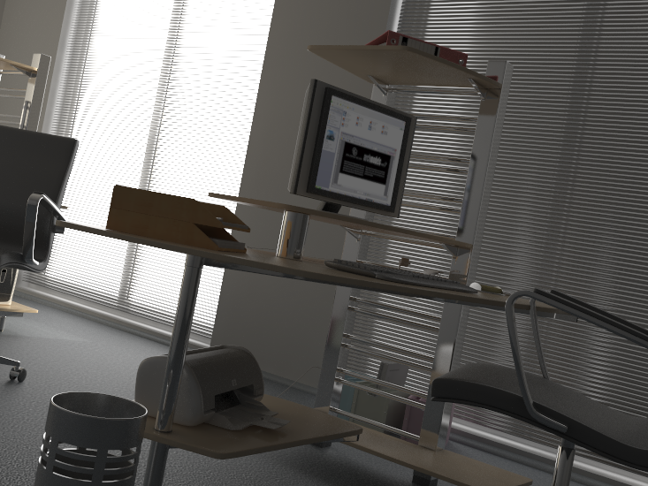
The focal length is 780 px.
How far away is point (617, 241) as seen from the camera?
11.4ft

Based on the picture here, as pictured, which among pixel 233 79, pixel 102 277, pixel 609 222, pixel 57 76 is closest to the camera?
pixel 609 222

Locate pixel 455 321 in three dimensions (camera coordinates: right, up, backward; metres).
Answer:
(0.47, -0.28, -2.86)

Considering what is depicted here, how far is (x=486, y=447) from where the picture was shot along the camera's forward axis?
361 cm

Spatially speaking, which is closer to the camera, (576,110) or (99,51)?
(576,110)

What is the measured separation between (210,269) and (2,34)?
2.98m

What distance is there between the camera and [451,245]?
9.28 ft

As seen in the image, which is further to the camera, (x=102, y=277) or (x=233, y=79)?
(x=102, y=277)

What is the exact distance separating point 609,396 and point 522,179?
1038mm

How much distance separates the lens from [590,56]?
361 cm

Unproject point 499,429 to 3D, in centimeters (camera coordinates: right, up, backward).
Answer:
(81, -86, -368)

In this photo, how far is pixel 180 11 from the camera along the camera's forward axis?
511 cm

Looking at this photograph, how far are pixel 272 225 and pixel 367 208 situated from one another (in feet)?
5.77

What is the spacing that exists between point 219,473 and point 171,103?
3.08m

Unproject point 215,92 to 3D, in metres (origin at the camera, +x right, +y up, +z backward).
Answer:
(-0.71, 0.98, -5.04)

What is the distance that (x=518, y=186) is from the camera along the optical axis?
3.75 m

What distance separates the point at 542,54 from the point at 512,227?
0.83 m

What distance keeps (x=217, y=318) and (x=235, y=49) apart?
5.67 feet

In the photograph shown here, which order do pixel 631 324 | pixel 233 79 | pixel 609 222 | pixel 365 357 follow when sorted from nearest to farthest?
pixel 631 324 → pixel 609 222 → pixel 365 357 → pixel 233 79

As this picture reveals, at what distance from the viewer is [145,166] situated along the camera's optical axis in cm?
529

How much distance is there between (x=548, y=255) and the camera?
11.9 feet

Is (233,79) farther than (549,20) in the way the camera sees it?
Yes

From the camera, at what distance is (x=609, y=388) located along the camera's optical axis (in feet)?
11.3
